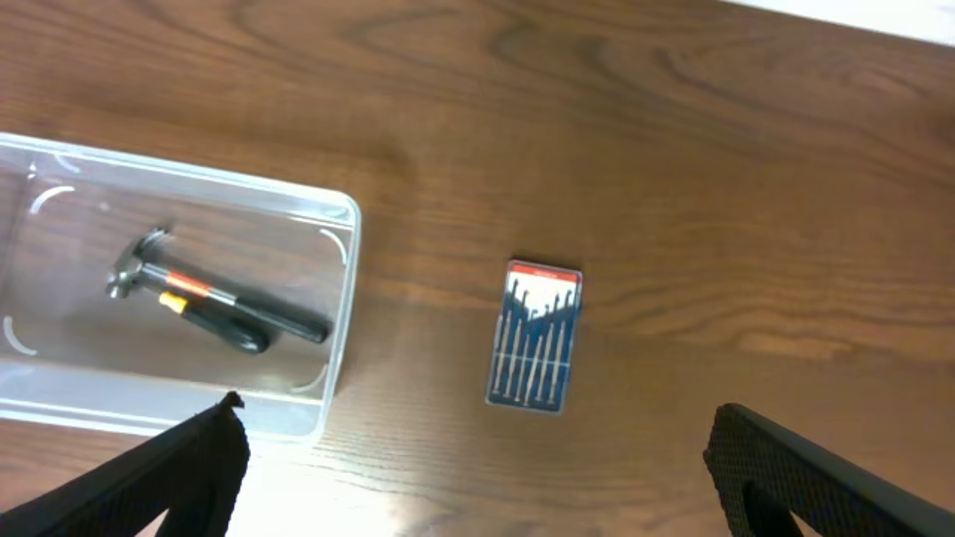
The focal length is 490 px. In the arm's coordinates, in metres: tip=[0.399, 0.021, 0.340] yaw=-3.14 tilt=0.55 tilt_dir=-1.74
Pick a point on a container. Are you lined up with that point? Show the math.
Container: at (111, 367)
Spot straight below the gripper: (434, 346)
Offset right in the picture ≈ -0.278 m
Offset up in the picture ≈ -0.019 m
Picture right, in the arm's axes = (cos(yaw), sin(yaw)) = (cos(-3.14), sin(-3.14)) = (-1.000, -0.002)
Picture up, in the arm's axes = (-sin(yaw), cos(yaw)) = (0.002, -1.000)
Move = offset right × picture right + offset up × picture up = -0.278 × (-1.000, -0.002) + (-0.019) × (0.002, -1.000) = (0.278, 0.020) m
New position = tip + move = (0.399, 0.021) + (0.278, 0.020) = (0.677, 0.041) m
Distance to move = √(0.278² + 0.020²) = 0.279 m
Lined up (within 0.02 m)? 0.279 ≥ 0.02, so no
